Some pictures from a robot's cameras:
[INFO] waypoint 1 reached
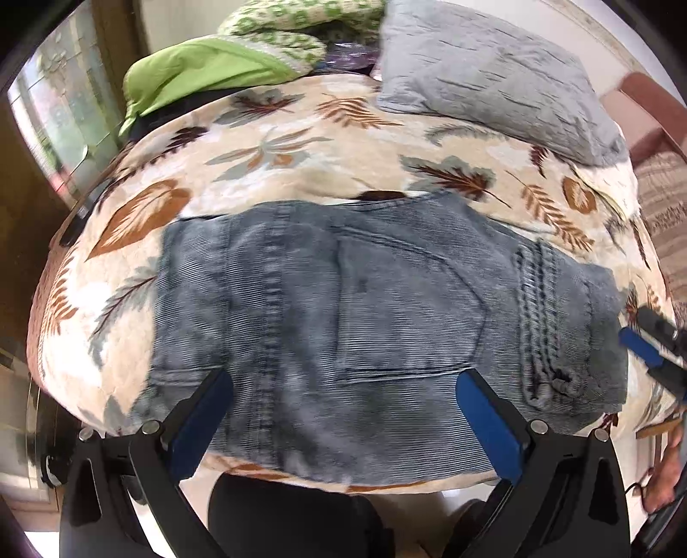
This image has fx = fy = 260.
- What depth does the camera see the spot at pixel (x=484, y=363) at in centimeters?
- 17.3cm
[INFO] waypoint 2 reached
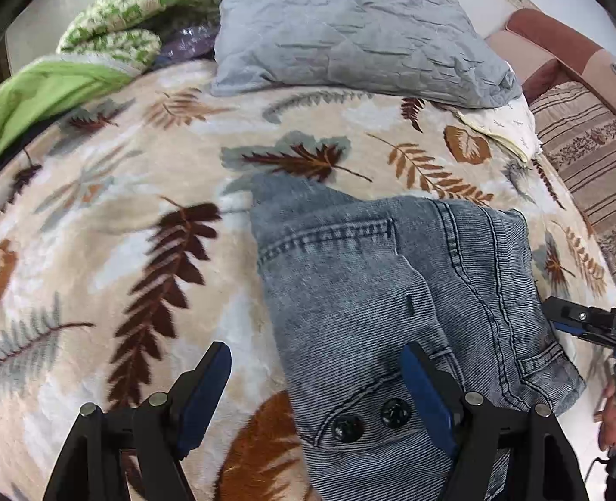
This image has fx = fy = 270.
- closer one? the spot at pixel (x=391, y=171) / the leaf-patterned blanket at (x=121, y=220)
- the leaf-patterned blanket at (x=121, y=220)
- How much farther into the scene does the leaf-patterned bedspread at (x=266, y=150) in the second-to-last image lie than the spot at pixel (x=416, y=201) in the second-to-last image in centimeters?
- 7.3cm
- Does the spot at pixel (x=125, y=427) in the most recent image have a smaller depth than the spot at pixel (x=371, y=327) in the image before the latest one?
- yes
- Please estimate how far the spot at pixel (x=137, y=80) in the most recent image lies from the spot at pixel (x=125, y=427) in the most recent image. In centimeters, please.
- 57.5cm
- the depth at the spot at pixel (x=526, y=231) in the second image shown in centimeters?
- 18.1cm
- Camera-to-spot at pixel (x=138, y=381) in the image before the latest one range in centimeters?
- 17.4cm
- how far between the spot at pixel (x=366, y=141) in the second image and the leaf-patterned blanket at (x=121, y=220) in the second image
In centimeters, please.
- 29.8cm
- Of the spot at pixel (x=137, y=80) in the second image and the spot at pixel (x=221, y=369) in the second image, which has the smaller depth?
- the spot at pixel (x=221, y=369) in the second image
